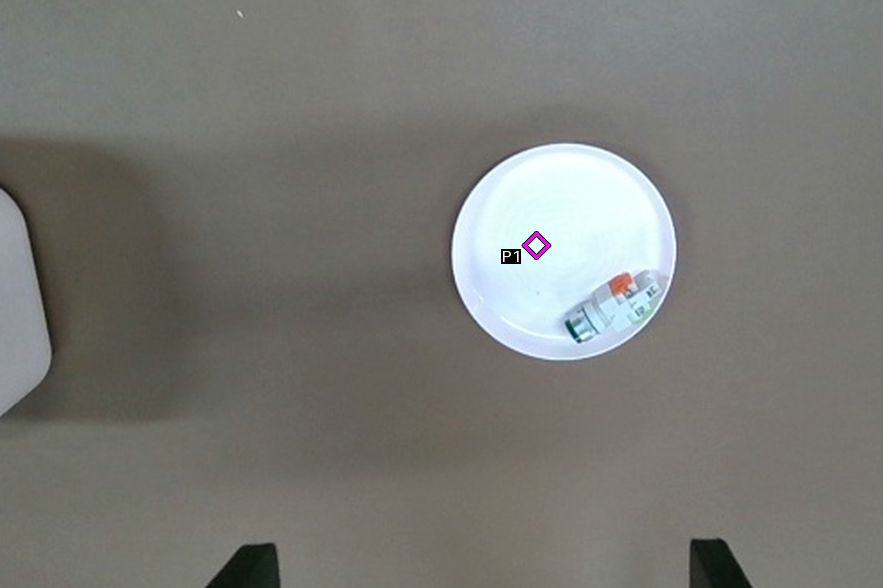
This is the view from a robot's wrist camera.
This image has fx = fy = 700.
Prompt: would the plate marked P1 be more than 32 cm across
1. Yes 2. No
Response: 2

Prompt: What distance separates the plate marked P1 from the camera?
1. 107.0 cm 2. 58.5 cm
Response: 2

